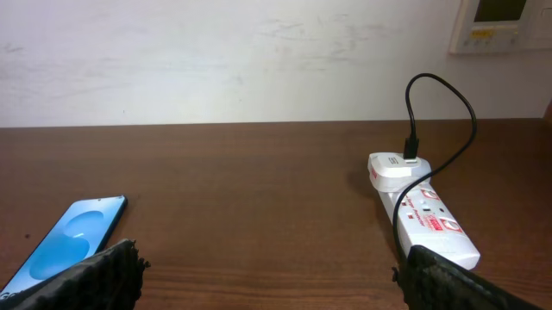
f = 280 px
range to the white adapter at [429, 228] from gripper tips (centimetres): 27
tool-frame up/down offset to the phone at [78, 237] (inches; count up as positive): -6
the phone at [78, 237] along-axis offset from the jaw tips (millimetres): 184
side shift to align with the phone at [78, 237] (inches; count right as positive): -9
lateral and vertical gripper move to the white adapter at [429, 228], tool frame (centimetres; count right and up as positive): (17, -12)
